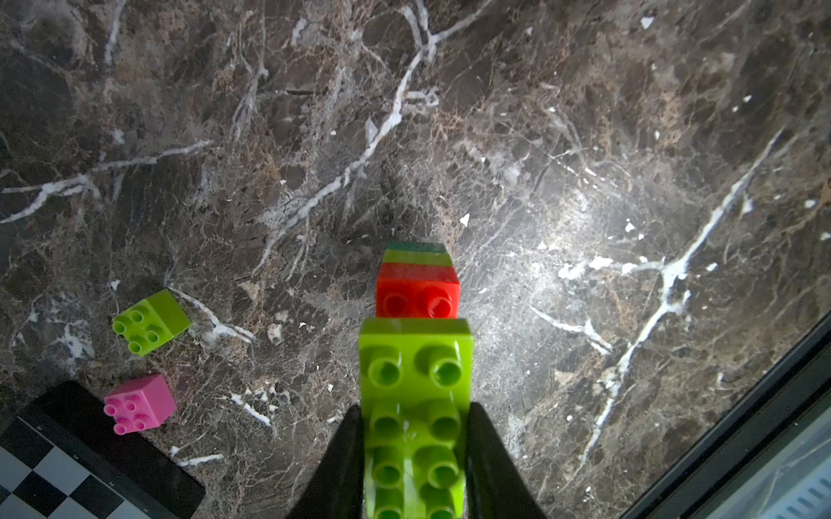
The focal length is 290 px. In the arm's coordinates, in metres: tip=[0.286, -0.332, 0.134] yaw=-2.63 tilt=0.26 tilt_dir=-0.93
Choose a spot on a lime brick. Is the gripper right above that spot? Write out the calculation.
Lime brick: at (150, 322)
Where the gripper would land: (408, 416)
Gap right in the image ≈ -0.181 m
Gap up in the image ≈ -0.018 m, ignoring height (the point only appears above the landing spot because of the viewpoint)
Image right, in the arm's axes = (cos(yaw), sin(yaw)) = (cos(-2.63), sin(-2.63)) = (-0.872, -0.490)
Image up, in the arm's axes = (-sin(yaw), cos(yaw)) = (0.490, -0.872)
Move = gap right × image right + gap up × image up = -0.181 × (-0.872, -0.490) + (-0.018) × (0.490, -0.872) = (0.149, 0.104) m
Goal = tip + move = (0.286, -0.332) + (0.149, 0.104) = (0.435, -0.228) m
Distance to move = √(0.149² + 0.104²) = 0.182 m
Lined up (within 0.02 m)? 0.182 ≥ 0.02, so no
